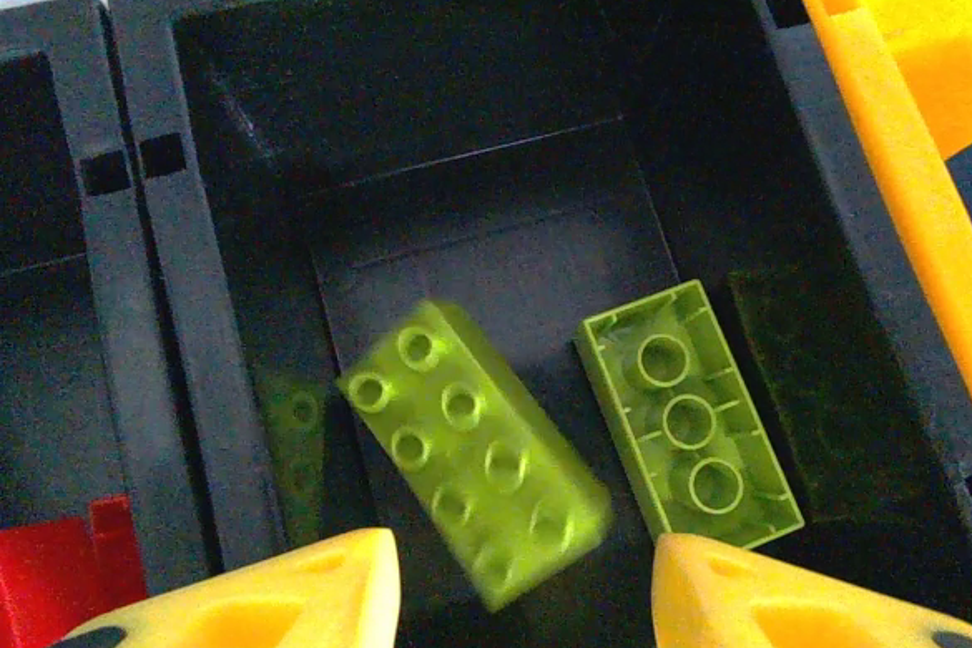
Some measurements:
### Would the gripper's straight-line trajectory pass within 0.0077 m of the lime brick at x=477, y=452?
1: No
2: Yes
1

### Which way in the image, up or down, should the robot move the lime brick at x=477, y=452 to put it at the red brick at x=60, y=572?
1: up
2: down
2

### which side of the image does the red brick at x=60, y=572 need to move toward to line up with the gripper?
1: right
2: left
1

